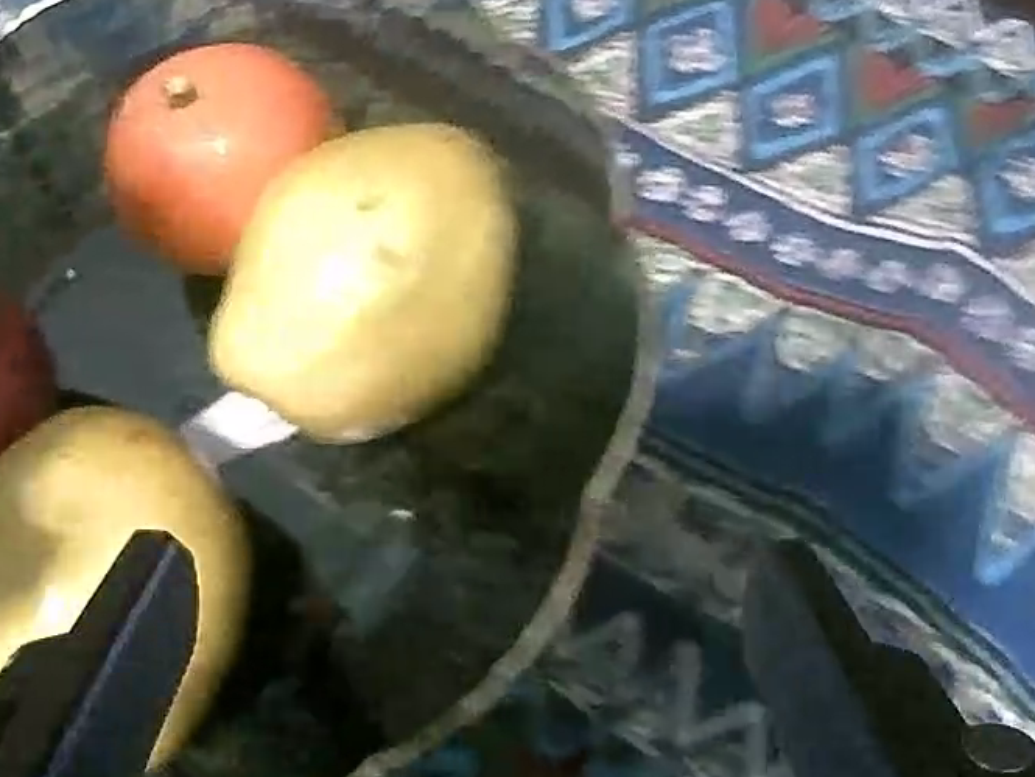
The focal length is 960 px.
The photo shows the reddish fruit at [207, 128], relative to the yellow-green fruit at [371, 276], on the left.
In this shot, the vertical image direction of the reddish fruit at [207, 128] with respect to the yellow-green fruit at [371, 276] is up.
